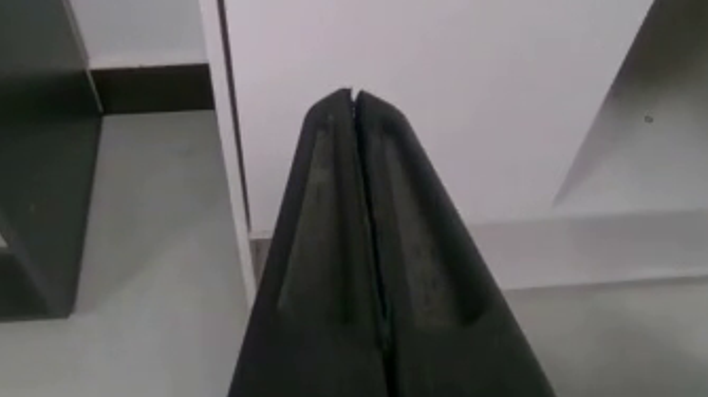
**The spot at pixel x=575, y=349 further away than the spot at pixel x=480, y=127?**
Yes

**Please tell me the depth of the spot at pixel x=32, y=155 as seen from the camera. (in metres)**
0.604

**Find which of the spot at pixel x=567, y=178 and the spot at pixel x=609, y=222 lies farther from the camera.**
spot at pixel x=609, y=222

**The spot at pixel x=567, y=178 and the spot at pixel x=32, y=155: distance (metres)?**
0.490

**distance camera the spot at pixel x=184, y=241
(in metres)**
0.764

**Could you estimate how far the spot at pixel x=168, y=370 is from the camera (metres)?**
0.692

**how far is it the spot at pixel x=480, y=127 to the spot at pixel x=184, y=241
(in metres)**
0.388

